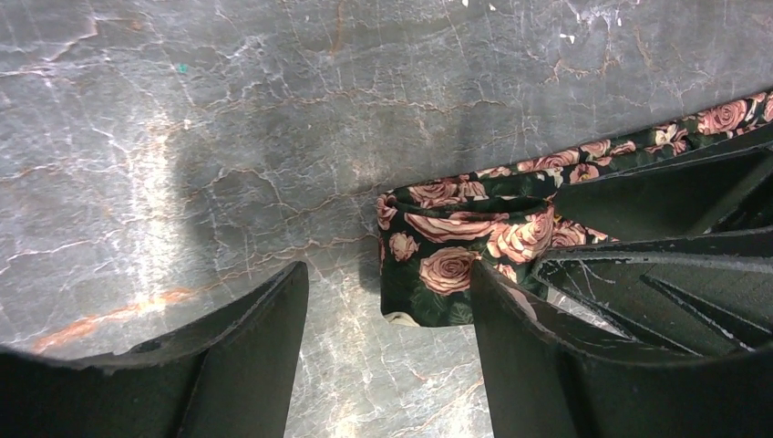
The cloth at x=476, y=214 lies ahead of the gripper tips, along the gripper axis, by 0.6 in.
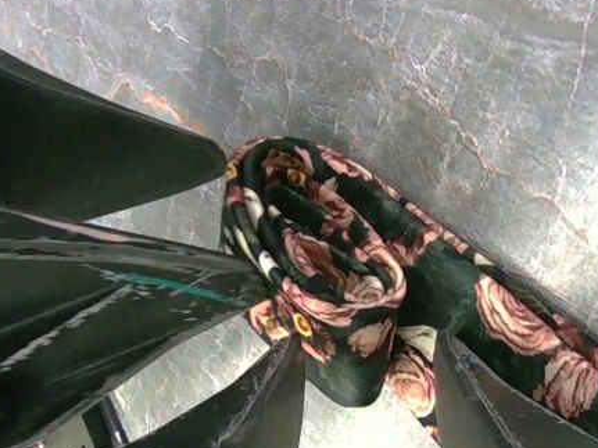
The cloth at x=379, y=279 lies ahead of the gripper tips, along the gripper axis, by 0.6 in.
